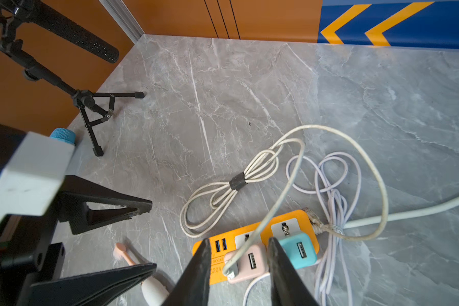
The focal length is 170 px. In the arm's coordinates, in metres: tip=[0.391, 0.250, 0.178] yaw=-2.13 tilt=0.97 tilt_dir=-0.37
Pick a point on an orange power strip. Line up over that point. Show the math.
Orange power strip: pixel (223, 244)
Spot straight below the gripper: (265, 246)
Error right in the image ≈ -0.062 m
Error up in the image ≈ 0.001 m
Image right, in the arm's axes = (cos(yaw), sin(yaw)) = (cos(-2.13), sin(-2.13)) = (-0.531, -0.848)
Image up, in the arm's axes = (-sin(yaw), cos(yaw)) = (0.848, -0.531)
Move = error right · image right + error up · image up = -0.062 · (-0.531, -0.848) + 0.001 · (0.848, -0.531) = (0.034, 0.052) m
Goal = tip + move = (0.391, 0.250) + (0.034, 0.052) = (0.425, 0.302) m
Distance to move = √(0.034² + 0.052²) = 0.062 m
Lined up before the move (within 0.02 m)? 0.062 ≥ 0.02, so no
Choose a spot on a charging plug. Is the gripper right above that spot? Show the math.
Charging plug: pixel (297, 244)
Spot straight below the gripper: (265, 246)
Error right in the image ≈ 0.031 m
Error up in the image ≈ 0.002 m
Image right, in the arm's axes = (cos(yaw), sin(yaw)) = (cos(-2.13), sin(-2.13)) = (-0.531, -0.848)
Image up, in the arm's axes = (-sin(yaw), cos(yaw)) = (0.848, -0.531)
Move = error right · image right + error up · image up = 0.031 · (-0.531, -0.848) + 0.002 · (0.848, -0.531) = (-0.015, -0.027) m
Goal = tip + move = (0.391, 0.250) + (-0.015, -0.027) = (0.376, 0.223) m
Distance to move = √((-0.015)² + (-0.027)²) = 0.031 m
Lined up (within 0.02 m)? 0.031 ≥ 0.02, so no
